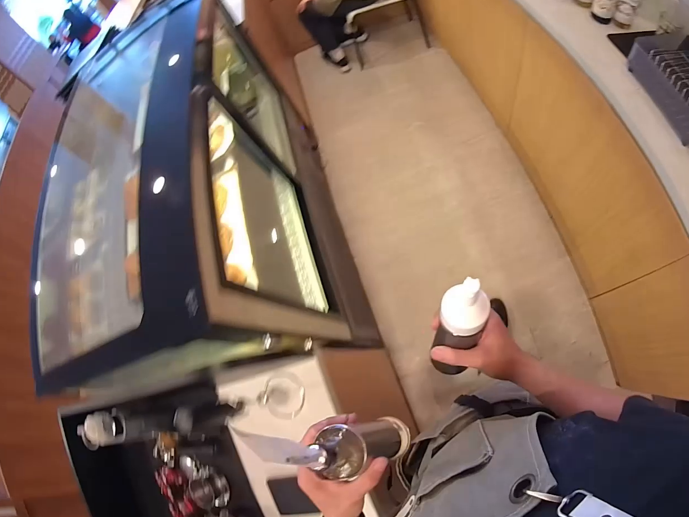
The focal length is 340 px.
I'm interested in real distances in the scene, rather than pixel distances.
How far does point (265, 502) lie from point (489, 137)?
174.7 centimetres

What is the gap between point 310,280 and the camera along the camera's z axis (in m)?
1.102

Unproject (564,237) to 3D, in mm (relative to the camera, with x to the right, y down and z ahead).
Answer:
(933, -87, 1237)

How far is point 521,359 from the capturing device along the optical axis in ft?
1.272

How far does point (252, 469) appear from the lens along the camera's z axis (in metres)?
0.609

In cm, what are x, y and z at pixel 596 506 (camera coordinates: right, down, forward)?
(15.4, 16.5, 13.0)

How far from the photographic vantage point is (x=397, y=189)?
5.306 feet

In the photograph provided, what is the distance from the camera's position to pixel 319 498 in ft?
1.090

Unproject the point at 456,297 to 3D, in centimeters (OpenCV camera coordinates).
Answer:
(11.7, 4.2, 34.4)

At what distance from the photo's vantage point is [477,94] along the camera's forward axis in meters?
1.629

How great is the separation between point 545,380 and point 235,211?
2.750 feet

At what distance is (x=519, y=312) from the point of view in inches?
51.47

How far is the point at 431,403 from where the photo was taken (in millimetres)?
1397

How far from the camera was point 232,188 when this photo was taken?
0.932 meters
